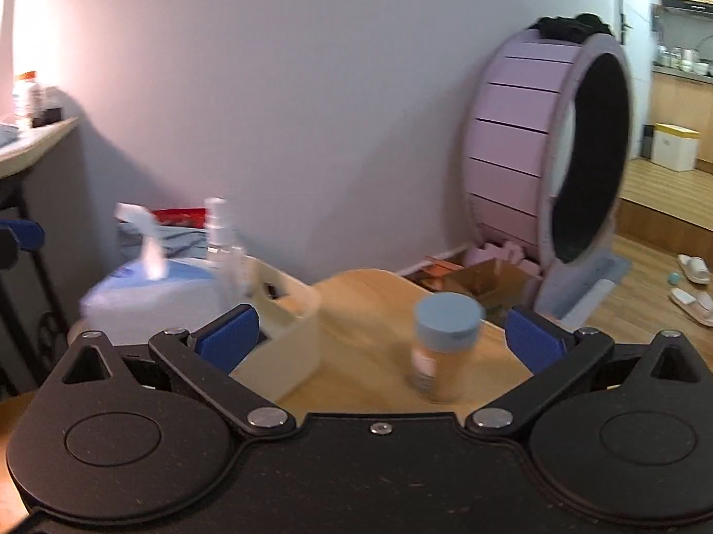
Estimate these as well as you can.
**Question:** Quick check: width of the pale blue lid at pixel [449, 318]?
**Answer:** 3.9 centimetres

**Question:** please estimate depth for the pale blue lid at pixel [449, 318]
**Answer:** 22.9 centimetres

